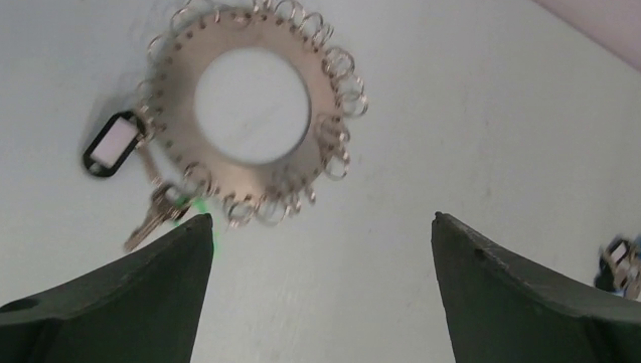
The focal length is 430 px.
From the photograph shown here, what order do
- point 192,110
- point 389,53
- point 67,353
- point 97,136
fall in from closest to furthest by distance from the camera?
point 67,353 → point 97,136 → point 192,110 → point 389,53

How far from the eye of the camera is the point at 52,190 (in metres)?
0.266

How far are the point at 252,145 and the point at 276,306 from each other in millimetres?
121

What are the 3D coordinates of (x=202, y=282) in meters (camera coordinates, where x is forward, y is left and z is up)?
(0.138, 0.037, -0.032)

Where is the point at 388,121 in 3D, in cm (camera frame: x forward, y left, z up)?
(35.6, -5.7, 5.0)

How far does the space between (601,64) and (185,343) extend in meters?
0.504

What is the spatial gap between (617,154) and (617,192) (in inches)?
1.67

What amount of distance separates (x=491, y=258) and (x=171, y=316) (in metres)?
0.079

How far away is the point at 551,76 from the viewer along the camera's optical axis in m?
0.426

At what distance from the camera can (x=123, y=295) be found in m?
0.084

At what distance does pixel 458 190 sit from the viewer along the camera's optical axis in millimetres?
386

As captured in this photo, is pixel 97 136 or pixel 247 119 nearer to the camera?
pixel 97 136

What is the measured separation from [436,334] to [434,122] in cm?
18.7

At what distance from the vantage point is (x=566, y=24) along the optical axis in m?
0.431

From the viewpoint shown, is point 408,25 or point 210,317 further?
point 408,25

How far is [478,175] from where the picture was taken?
1.294 ft

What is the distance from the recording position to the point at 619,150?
47.0 cm

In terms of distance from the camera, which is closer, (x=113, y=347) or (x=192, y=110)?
(x=113, y=347)

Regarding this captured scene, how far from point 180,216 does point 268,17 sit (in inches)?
6.11

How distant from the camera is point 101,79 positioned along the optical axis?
0.897ft

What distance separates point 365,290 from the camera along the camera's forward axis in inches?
13.92

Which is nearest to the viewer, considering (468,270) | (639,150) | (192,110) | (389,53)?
(468,270)

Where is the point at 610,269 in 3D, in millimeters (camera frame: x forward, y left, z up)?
(465, -316, -96)
